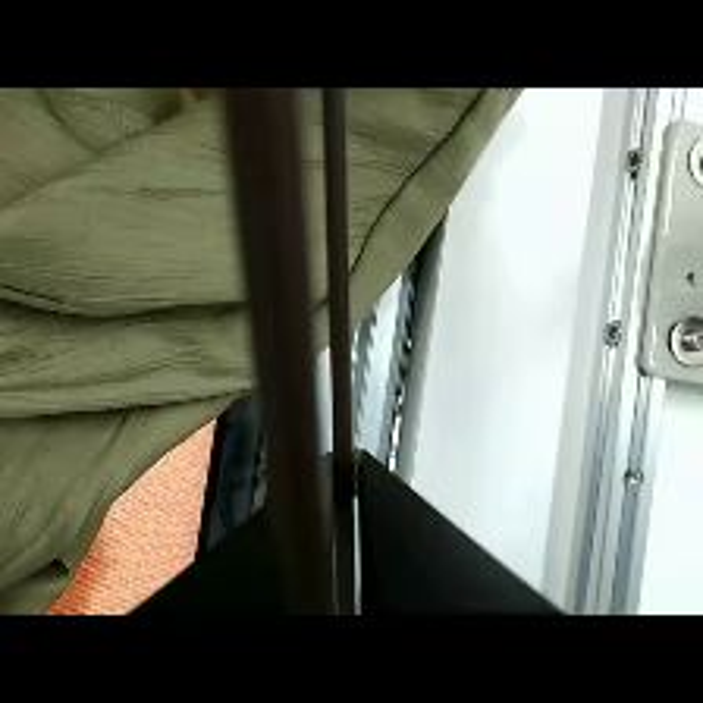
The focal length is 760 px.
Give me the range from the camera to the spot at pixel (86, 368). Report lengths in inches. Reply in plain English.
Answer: It's 9.6 in away.
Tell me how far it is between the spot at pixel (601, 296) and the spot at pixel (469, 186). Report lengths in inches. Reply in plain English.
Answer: Just about 2.8 in.
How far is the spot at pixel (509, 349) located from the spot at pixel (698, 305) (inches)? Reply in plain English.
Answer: Around 3.1 in, point to point.
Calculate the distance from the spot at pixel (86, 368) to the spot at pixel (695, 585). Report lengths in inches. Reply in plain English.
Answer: ~10.1 in
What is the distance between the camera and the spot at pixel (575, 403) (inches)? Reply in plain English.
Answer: Roughly 11.9 in.
